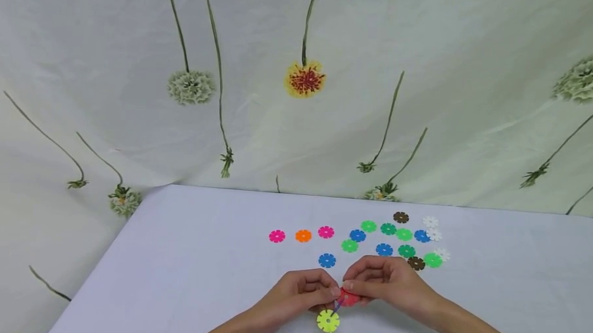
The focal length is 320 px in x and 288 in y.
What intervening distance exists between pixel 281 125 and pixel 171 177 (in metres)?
0.318

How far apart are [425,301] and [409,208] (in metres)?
0.306

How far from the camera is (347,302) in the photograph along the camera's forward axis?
17.60 inches

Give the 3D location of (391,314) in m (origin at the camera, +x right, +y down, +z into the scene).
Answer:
(0.150, 0.258, 0.474)

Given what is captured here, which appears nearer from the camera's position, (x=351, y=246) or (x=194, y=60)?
(x=194, y=60)

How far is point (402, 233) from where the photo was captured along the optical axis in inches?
24.97

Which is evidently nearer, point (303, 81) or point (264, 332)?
point (264, 332)

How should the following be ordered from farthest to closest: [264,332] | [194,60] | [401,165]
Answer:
[401,165] > [194,60] > [264,332]

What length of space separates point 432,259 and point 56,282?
672 mm

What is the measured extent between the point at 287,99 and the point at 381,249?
0.363 m

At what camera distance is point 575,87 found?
1.544ft

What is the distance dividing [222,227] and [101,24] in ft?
1.409

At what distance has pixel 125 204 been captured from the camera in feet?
2.399

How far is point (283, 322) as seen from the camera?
41.4 cm

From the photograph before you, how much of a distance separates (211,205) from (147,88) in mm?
304

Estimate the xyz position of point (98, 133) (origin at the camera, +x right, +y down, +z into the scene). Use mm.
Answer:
(-354, -64, 592)

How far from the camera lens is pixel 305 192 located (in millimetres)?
726

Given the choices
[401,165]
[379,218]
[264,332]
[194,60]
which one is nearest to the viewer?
[264,332]

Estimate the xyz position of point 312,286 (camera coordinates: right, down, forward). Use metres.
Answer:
(0.026, 0.207, 0.478)

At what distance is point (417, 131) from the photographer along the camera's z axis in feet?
1.730

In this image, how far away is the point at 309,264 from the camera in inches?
23.24

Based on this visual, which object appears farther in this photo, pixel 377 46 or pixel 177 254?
pixel 177 254

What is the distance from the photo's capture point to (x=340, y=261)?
588 millimetres
